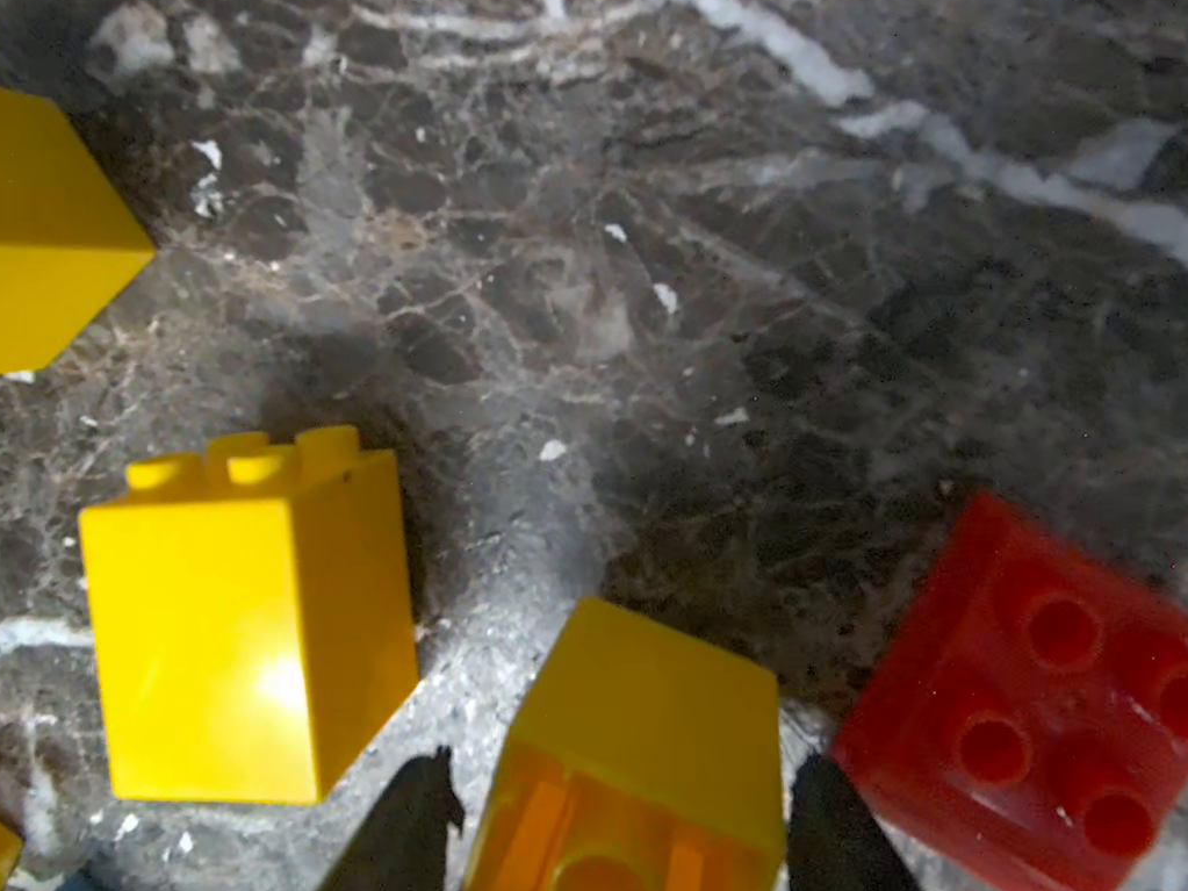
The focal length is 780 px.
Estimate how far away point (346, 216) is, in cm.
13.0
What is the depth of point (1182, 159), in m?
0.107
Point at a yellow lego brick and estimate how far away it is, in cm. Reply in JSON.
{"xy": [642, 717], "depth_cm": 9.7}
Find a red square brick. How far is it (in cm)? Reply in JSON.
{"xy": [1045, 704], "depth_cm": 9.8}
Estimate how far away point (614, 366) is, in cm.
12.4
